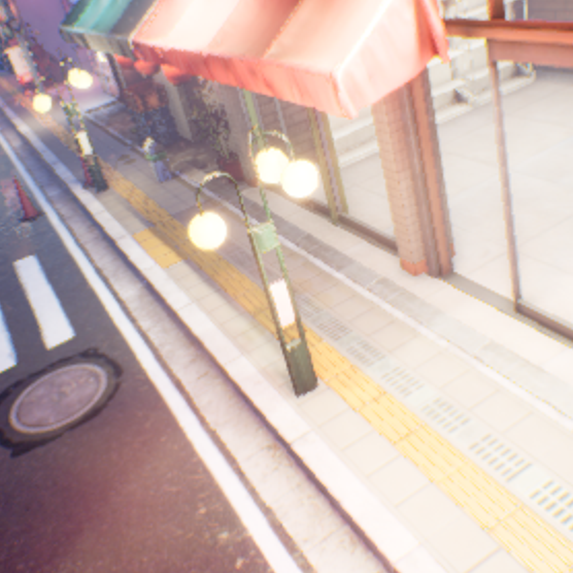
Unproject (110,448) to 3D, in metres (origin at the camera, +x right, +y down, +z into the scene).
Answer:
(-1.65, 1.47, 6.33)

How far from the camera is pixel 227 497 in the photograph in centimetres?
549

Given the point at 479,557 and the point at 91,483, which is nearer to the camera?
the point at 479,557

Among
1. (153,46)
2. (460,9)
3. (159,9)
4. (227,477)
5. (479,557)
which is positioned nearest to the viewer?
(479,557)

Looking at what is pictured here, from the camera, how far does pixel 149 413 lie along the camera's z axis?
6624mm

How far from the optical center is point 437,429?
17.3 feet

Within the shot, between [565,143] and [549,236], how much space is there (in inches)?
102

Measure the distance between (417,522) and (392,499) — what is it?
0.83 ft

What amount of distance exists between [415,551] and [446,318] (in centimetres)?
245

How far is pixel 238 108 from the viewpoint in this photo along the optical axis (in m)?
9.62

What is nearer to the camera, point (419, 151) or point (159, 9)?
point (419, 151)

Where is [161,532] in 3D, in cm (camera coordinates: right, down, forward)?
(-97, 189, 536)

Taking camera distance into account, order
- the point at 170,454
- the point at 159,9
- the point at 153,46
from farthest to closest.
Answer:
the point at 159,9, the point at 153,46, the point at 170,454

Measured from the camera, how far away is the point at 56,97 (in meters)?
21.1

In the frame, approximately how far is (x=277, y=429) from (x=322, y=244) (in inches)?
120

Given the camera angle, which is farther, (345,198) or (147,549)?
(345,198)

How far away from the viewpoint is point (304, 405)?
19.2 ft

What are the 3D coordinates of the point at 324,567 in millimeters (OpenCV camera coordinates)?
(261, 1901, 4750)

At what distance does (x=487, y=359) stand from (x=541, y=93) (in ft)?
22.8

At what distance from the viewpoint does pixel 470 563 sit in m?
4.29

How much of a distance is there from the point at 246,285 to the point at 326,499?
126 inches

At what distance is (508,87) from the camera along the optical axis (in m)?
11.3

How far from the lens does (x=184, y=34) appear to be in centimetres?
736
